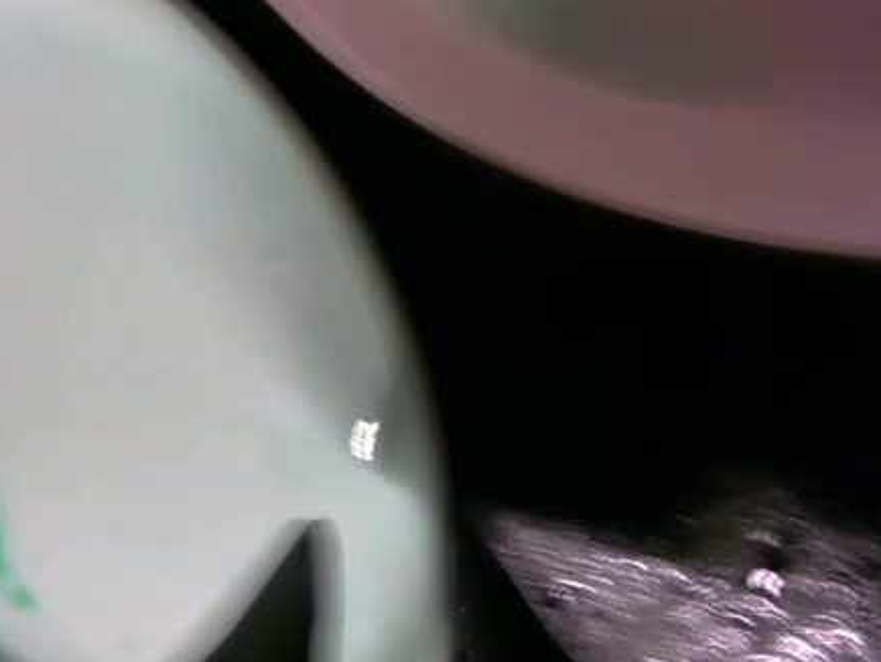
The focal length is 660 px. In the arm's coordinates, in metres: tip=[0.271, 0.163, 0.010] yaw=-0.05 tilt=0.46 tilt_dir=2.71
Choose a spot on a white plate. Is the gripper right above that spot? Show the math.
White plate: at (70, 340)
Going straight down, the gripper lands at: (416, 520)
Gap right in the picture ≈ -0.078 m
Gap up in the picture ≈ 0.021 m
Picture right, in the arm's axes = (cos(yaw), sin(yaw)) = (cos(-0.05), sin(-0.05)) = (0.999, -0.050)
Picture up, in the arm's axes = (-sin(yaw), cos(yaw)) = (0.050, 0.999)
Move = gap right * picture right + gap up * picture up = -0.078 * (0.999, -0.050) + 0.021 * (0.050, 0.999) = (-0.077, 0.025) m
Target = tip + move = (0.271, 0.163) + (-0.077, 0.025) = (0.194, 0.188) m
Distance to move = sqrt((-0.077)^2 + 0.025^2) = 0.081 m
Lined up (within 0.02 m)? 0.081 >= 0.02, so no
